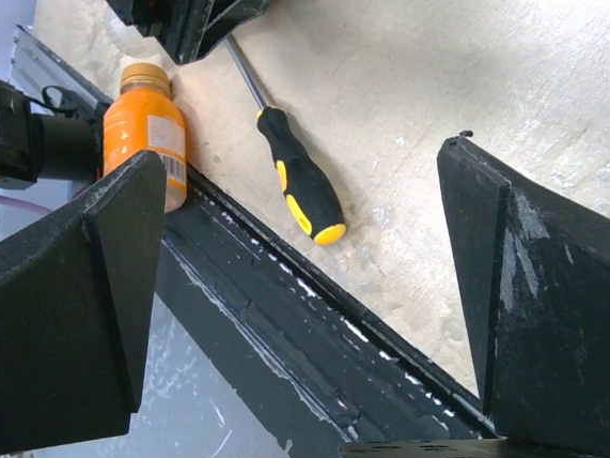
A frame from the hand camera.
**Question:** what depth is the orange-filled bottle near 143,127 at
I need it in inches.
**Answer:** 13.9 inches

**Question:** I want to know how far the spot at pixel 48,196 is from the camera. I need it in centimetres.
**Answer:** 48.7 centimetres

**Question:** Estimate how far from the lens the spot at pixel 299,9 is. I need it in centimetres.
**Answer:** 33.4 centimetres

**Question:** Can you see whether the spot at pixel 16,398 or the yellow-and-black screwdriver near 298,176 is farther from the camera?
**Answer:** The yellow-and-black screwdriver near 298,176

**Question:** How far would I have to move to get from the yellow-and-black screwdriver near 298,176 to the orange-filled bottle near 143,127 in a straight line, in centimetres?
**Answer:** 14.9 centimetres

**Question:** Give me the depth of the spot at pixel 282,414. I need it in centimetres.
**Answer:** 30.8 centimetres

